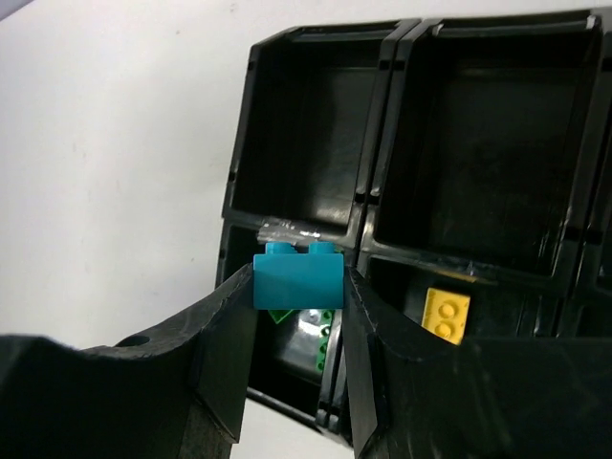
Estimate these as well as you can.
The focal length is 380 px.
How far are point 42,246 and the light blue brick at 297,279 from each other, in cm? Number only.
Answer:
61.6
How far from the camera would you say the light blue brick at 297,279 is, in cm? Number only.
Answer:
13.3
How far is point 29,233 from me, looking through this camera, in cm? Number only.
Answer:
60.1
